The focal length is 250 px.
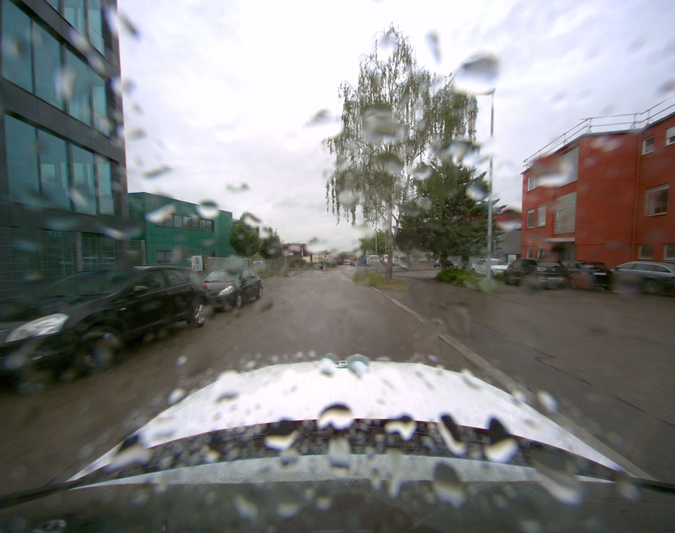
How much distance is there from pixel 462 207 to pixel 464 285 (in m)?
4.76

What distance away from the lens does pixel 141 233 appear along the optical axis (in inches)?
982

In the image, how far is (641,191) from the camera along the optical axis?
618 inches

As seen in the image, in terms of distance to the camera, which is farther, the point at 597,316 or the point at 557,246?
the point at 557,246

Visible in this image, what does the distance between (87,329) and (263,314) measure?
14.9 feet

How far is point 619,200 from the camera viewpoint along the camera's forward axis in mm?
16130

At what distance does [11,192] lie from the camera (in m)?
8.80

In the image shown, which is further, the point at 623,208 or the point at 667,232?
the point at 623,208

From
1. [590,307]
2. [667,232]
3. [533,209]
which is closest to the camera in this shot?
[590,307]

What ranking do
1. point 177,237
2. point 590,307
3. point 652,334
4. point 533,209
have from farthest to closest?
1. point 177,237
2. point 533,209
3. point 590,307
4. point 652,334

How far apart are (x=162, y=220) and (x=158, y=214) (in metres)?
4.86

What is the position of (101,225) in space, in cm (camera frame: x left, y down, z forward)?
(1202, -197, 1261)

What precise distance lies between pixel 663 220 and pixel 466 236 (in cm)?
1097

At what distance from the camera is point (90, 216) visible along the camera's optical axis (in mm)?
11979

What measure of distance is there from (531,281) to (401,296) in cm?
732

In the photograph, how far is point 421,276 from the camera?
20758 millimetres

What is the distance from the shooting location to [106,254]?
842 centimetres

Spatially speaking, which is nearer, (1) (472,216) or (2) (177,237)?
(1) (472,216)

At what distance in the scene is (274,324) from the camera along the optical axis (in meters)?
6.46

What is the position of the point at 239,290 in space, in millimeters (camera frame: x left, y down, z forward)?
(3630, 887, 8897)

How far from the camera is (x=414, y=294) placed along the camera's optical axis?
432 inches

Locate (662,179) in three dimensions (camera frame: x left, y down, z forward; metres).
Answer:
(-18.30, -4.84, 14.45)

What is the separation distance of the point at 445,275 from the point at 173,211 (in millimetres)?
28791
